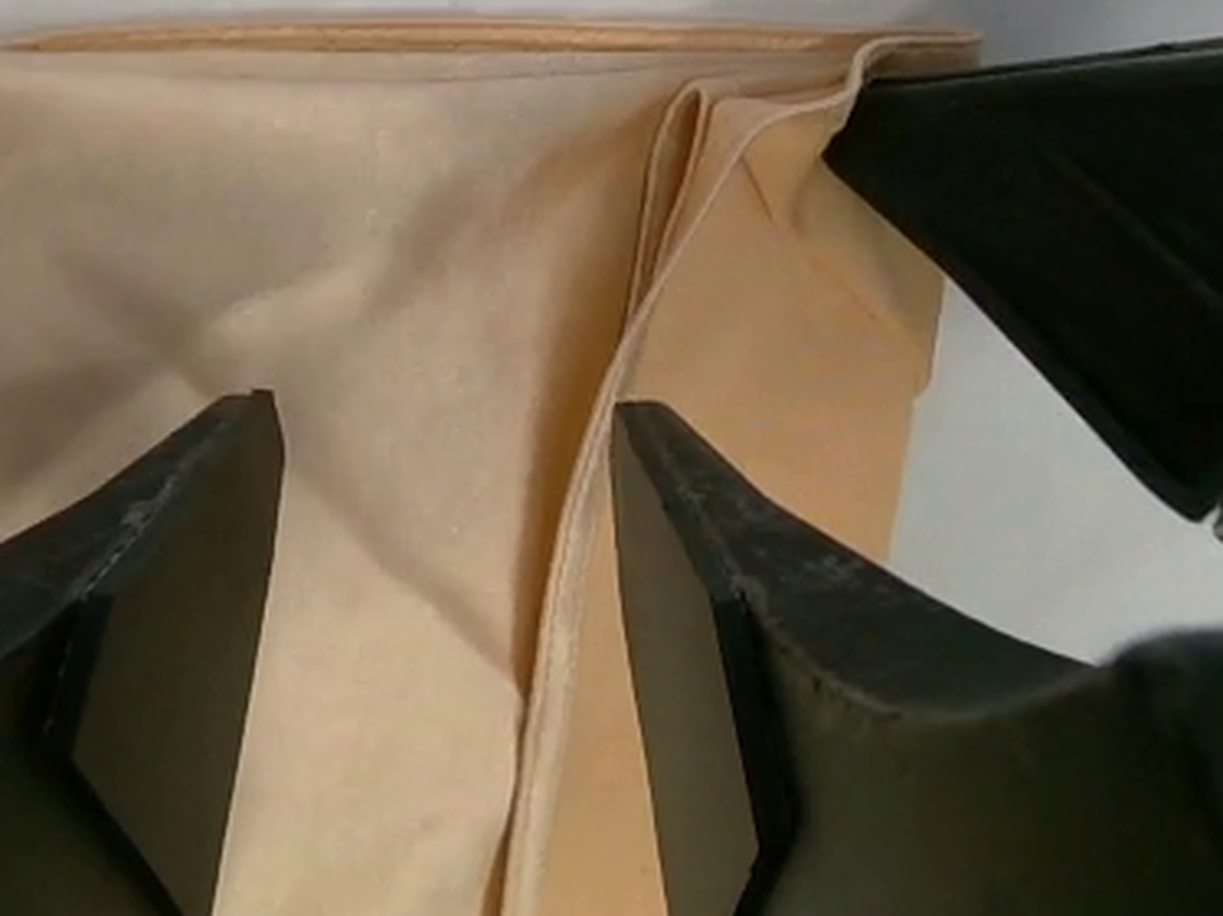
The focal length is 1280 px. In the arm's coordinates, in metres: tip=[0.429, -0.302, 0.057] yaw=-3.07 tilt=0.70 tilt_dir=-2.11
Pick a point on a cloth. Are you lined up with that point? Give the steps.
Cloth: at (459, 237)
Going straight down, the gripper lands at: (324, 307)
Gap right in the picture ≈ 0.022 m
Gap up in the picture ≈ 0.008 m
Picture right, in the arm's axes = (cos(yaw), sin(yaw)) = (cos(-3.07), sin(-3.07)) = (-0.997, -0.072)
Picture up, in the arm's axes = (-sin(yaw), cos(yaw)) = (0.072, -0.997)
Move = gap right × picture right + gap up × picture up = 0.022 × (-0.997, -0.072) + 0.008 × (0.072, -0.997) = (-0.021, -0.010) m
New position = tip + move = (0.429, -0.302) + (-0.021, -0.010) = (0.408, -0.312) m
Distance to move = √((-0.021)² + (-0.010)²) = 0.023 m
Lined up (within 0.02 m)? 0.023 ≥ 0.02, so no
